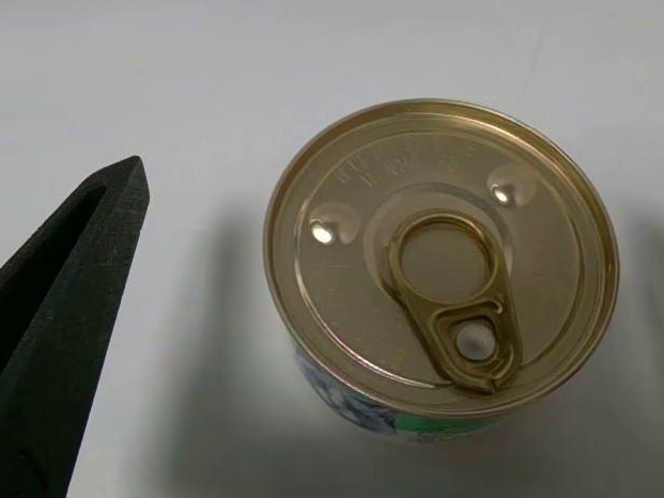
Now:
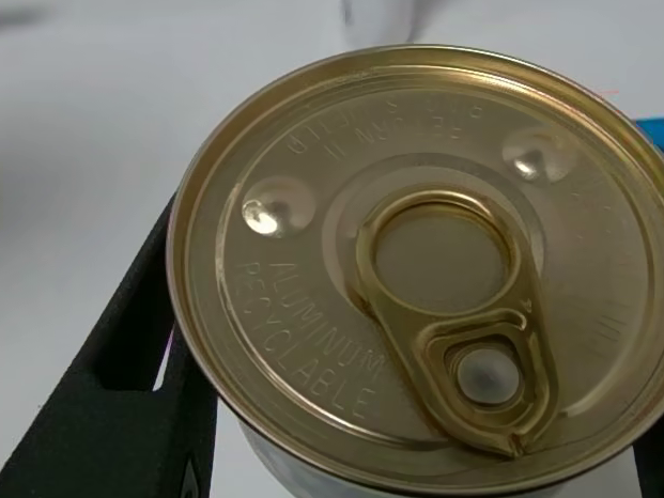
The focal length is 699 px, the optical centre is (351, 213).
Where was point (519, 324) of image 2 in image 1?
on the gripper
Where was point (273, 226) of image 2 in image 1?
moved
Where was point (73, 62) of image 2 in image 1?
out of view
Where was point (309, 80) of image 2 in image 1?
moved
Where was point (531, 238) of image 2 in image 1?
moved
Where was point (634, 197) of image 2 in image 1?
moved
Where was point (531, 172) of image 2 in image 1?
moved
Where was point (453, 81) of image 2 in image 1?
moved
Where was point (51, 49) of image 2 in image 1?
out of view
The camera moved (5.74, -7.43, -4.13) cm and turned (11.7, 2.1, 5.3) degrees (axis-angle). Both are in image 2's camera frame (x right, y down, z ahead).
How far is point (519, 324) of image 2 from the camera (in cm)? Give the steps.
Same point in image 1: it moves with the camera, so can't triangulate
Depth ≈ 8.8 cm
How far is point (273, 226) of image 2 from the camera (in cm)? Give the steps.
Same point in image 1: it moved, so can't triangulate
Depth ≈ 9.6 cm
